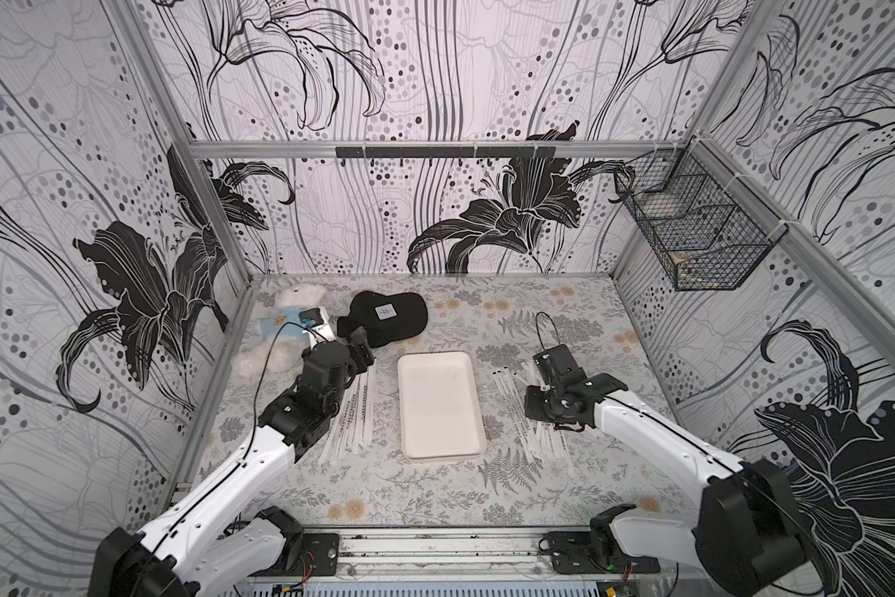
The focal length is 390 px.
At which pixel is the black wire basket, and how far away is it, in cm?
(697, 220), 90.6 cm
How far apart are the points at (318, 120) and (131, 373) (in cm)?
67.6
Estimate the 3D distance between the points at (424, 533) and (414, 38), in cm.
99.2
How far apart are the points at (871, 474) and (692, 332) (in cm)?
42.3
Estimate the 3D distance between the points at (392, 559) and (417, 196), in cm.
85.7
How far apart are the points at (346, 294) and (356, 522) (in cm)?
62.9
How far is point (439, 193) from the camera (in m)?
1.065
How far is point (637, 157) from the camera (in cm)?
95.2
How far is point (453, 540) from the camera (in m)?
0.780
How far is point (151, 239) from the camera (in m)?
0.834
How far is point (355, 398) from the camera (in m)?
0.970
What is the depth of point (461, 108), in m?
0.889
